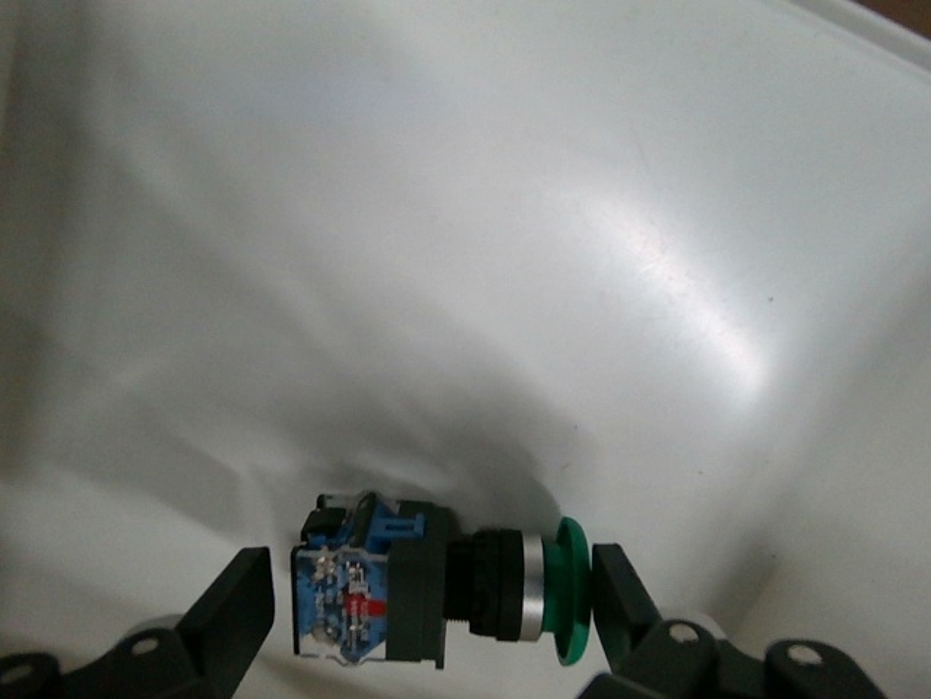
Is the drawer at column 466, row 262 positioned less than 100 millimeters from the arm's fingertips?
Yes.
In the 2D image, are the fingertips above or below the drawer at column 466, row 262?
Below.
